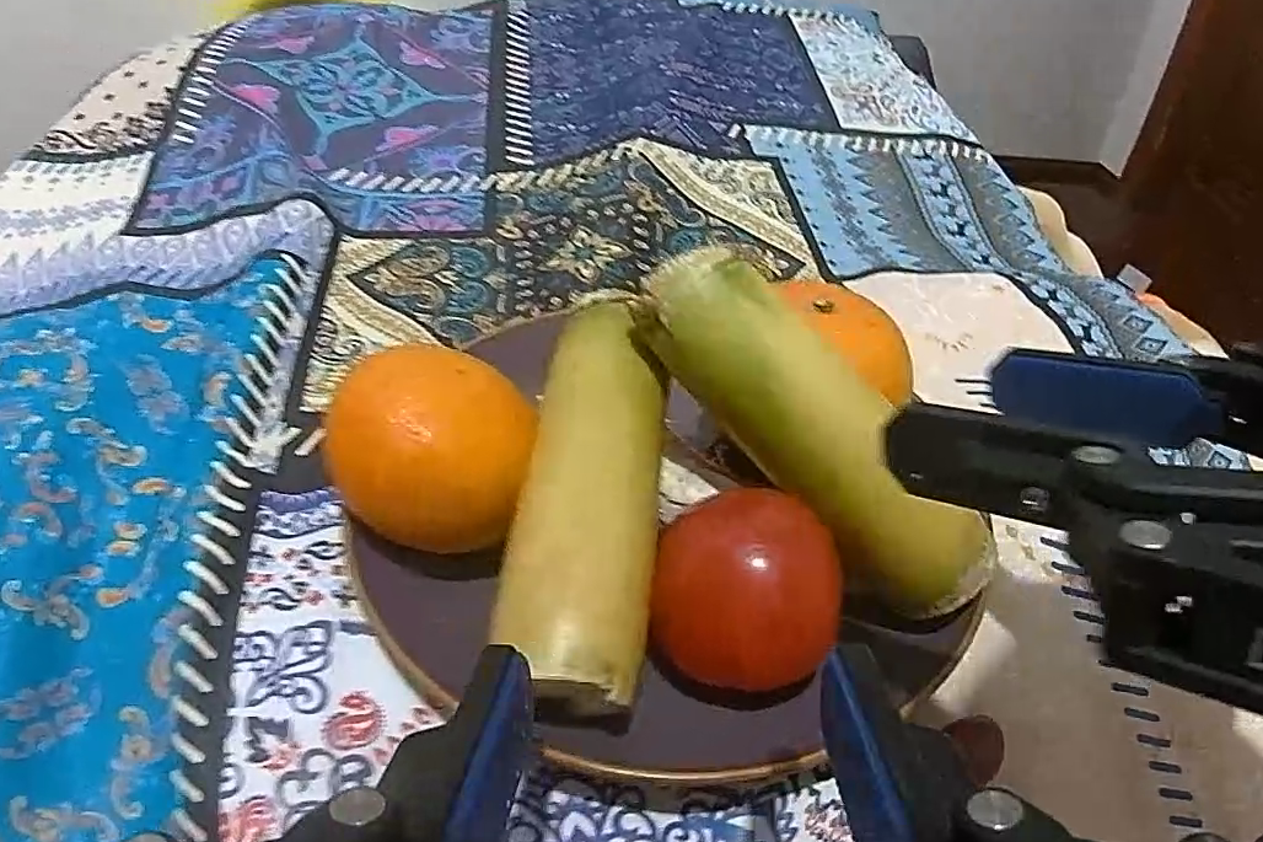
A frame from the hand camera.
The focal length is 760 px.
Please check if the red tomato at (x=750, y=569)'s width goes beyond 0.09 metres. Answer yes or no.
no
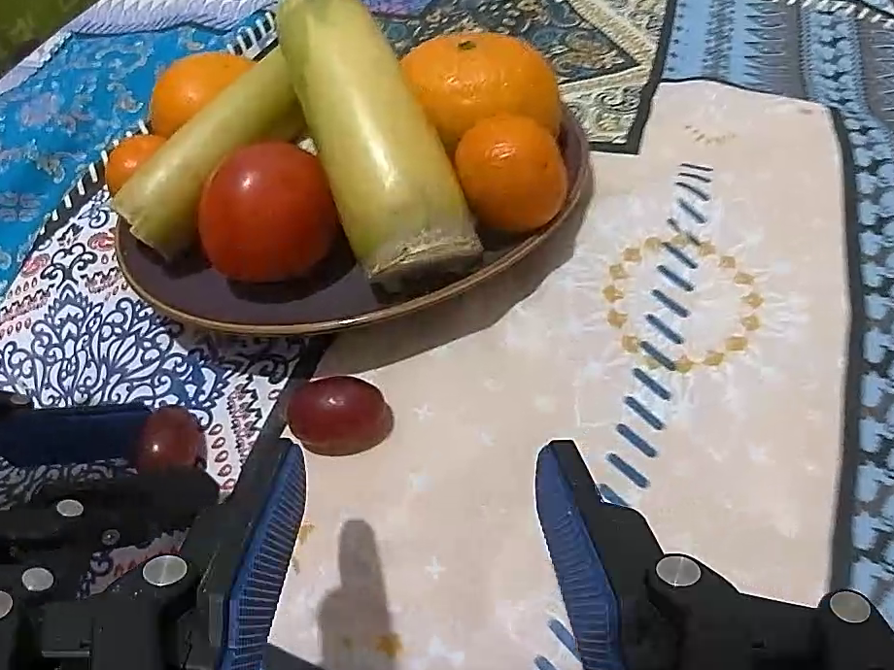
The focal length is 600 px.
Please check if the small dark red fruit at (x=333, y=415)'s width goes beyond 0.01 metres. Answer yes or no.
yes
